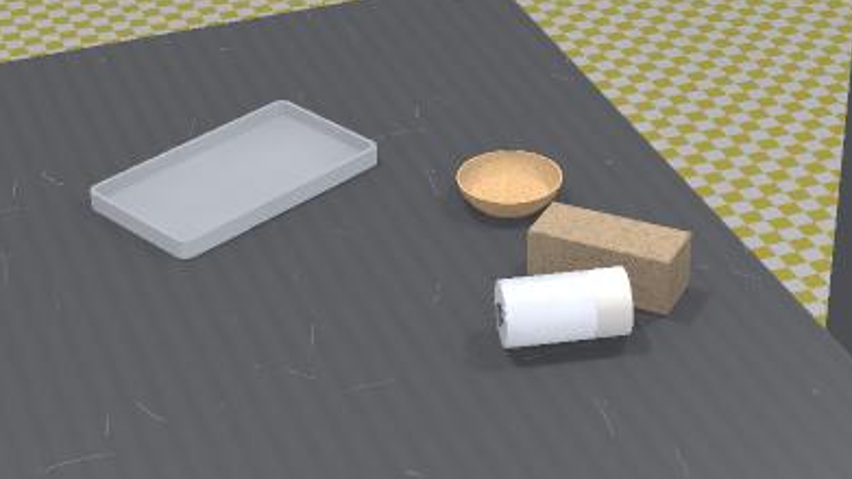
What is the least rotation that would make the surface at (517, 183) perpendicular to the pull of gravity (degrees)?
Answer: about 2 degrees
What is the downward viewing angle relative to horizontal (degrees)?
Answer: about 32 degrees
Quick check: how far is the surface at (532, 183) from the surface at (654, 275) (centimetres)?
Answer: about 13 centimeters
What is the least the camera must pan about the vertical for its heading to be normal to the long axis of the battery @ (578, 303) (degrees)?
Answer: about 9 degrees
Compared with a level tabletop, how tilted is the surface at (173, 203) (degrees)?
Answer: about 0 degrees
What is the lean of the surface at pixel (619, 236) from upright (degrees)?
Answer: about 90 degrees
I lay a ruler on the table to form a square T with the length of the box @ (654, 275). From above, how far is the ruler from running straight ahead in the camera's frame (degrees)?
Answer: about 27 degrees
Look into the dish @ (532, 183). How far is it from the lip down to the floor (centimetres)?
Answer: about 1 centimeter
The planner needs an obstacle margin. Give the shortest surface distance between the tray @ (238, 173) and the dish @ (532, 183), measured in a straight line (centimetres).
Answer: about 6 centimeters
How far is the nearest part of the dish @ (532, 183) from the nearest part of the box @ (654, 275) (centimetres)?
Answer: about 3 centimeters
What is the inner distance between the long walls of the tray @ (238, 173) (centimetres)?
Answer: about 8 centimeters
